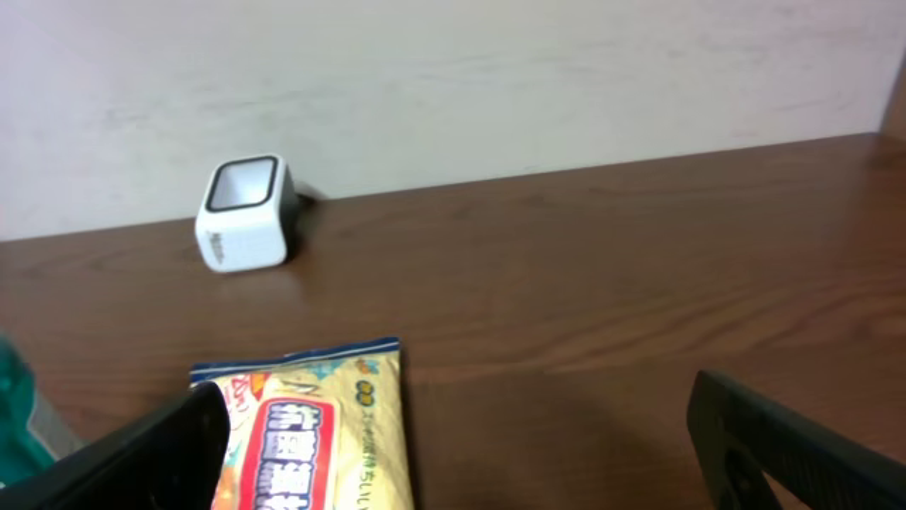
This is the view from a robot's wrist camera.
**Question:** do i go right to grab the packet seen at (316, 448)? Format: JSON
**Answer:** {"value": false}

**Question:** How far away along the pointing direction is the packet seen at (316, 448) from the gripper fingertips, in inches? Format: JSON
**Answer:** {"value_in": 3.9}

